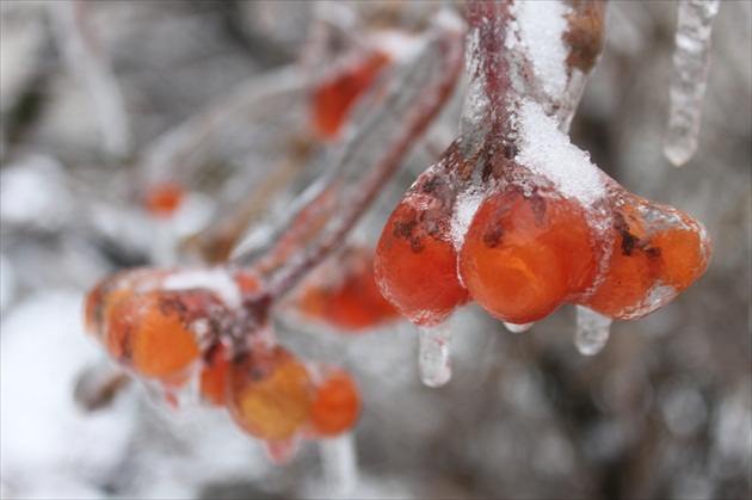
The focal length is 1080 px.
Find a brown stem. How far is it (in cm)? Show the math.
Location: (363, 161)
Edges: (267, 295), (458, 30)
Size in pixels = √((458 - 267)² + (295 - 30)²) = 327 px
True size ≈ 3.0 cm
Distance = focal length · true size / size in pixels = 1080 · 3.0 / 327 = 9.9 cm
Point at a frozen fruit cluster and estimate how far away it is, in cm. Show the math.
Location: (530, 244)
Edges: (382, 236), (709, 253)
Size in pixels = √((709 - 382)² + (253 - 236)²) = 327 px
True size ≈ 2.2 cm
Distance = focal length · true size / size in pixels = 1080 · 2.2 / 327 = 7.3 cm
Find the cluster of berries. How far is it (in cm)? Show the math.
Location: (214, 356)
Edges: (97, 286), (352, 423)
Size in pixels = √((352 - 97)² + (423 - 286)²) = 289 px
True size ≈ 2.6 cm
Distance = focal length · true size / size in pixels = 1080 · 2.6 / 289 = 9.7 cm
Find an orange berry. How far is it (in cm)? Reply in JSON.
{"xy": [526, 254], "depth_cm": 6.9}
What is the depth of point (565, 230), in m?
0.07
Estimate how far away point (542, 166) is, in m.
0.07
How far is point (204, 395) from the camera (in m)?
0.10
